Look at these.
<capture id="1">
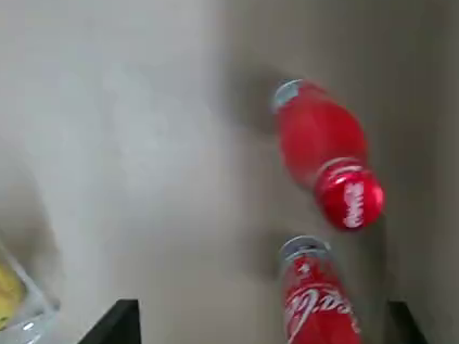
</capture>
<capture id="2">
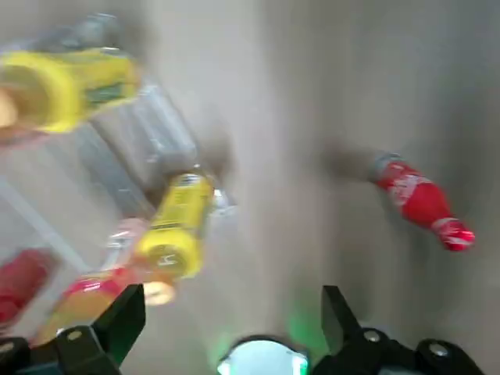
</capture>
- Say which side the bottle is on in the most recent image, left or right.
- right
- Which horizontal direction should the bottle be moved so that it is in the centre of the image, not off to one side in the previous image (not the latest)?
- left
